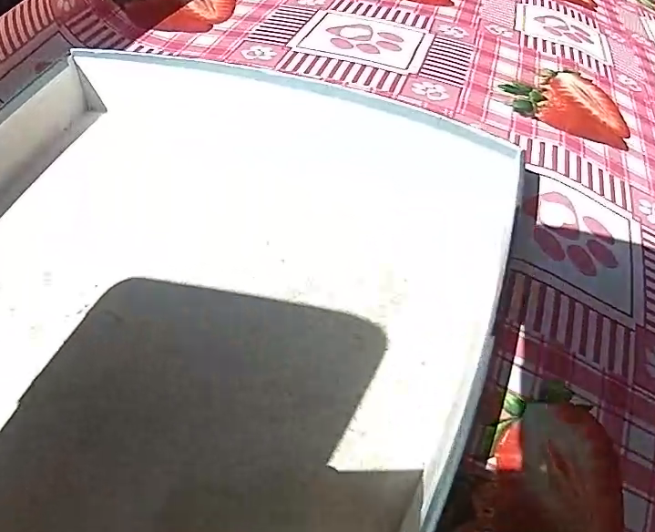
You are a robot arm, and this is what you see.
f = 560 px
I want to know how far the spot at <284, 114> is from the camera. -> 22.9 cm
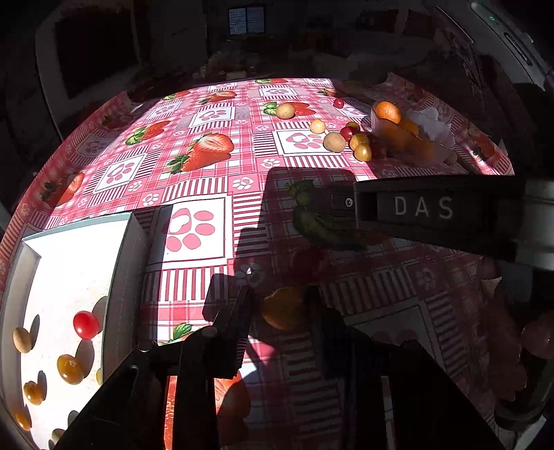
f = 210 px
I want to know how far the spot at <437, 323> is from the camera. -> 10.8 cm
